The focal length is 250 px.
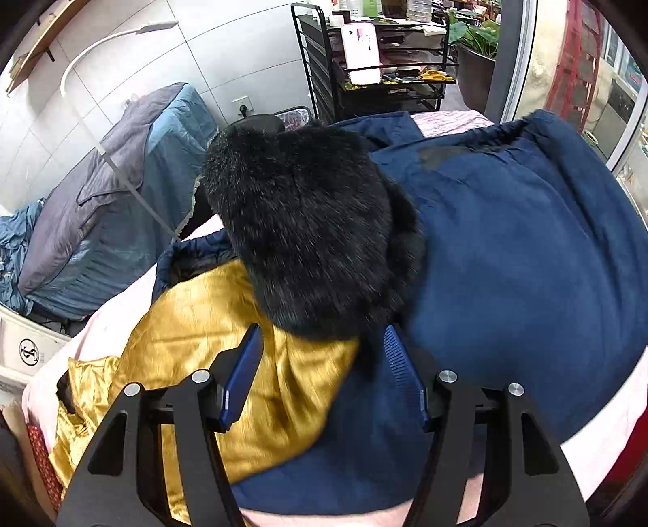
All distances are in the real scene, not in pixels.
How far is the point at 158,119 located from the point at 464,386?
962mm

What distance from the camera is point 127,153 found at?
492 mm

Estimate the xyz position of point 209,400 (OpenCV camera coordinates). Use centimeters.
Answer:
(-3.6, 4.3, 6.4)

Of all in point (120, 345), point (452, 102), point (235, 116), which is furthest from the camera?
point (452, 102)

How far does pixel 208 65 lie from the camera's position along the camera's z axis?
28.31 inches

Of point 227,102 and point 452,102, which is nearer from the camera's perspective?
point 227,102

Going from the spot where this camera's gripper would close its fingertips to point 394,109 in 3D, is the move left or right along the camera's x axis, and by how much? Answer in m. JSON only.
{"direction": "right", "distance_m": 0.189}

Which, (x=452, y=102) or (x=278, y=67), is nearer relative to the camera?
(x=278, y=67)

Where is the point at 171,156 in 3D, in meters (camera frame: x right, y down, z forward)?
(-0.472, -0.335, 0.627)

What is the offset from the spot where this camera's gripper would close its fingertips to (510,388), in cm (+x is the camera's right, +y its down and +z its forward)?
(6.0, 0.4, -7.3)

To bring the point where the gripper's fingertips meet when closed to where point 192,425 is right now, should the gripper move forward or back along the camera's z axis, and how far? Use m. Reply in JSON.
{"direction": "back", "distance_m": 0.080}

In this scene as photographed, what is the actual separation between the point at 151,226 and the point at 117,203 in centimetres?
16.6

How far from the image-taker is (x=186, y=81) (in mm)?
753

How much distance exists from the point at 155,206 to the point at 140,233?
96 millimetres

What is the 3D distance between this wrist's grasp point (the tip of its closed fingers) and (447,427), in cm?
8.7

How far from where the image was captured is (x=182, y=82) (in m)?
0.75

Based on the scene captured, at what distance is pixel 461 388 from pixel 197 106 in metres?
1.25

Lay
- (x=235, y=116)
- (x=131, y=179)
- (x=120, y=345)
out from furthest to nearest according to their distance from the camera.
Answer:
(x=235, y=116), (x=131, y=179), (x=120, y=345)

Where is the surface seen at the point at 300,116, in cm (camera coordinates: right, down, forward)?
(-10.2, -68.5, 102.0)

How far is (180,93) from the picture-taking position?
0.76 meters

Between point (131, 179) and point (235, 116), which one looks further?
point (235, 116)

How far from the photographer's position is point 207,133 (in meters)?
1.00

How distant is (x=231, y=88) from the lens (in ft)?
2.79

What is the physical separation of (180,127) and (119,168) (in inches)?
12.88

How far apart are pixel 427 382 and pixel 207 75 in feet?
3.98

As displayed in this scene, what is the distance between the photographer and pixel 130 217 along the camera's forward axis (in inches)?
21.68

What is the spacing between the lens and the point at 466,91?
54.44 inches
